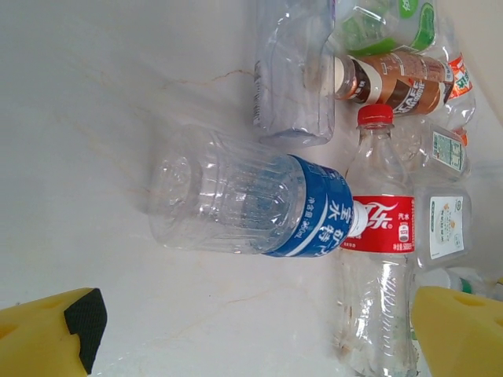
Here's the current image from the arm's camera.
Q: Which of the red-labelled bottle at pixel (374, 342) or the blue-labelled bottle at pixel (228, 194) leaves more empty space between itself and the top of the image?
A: The red-labelled bottle
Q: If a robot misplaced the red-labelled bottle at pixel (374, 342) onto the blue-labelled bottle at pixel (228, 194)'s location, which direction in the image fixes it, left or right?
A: Right
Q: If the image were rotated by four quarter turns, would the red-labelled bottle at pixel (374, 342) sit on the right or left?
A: Right
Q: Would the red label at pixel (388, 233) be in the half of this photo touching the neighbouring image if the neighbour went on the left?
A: No
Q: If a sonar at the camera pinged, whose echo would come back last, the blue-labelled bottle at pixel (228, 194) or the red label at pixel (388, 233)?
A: The red label
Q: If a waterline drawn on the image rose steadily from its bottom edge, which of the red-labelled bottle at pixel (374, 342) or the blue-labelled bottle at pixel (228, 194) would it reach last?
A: The blue-labelled bottle
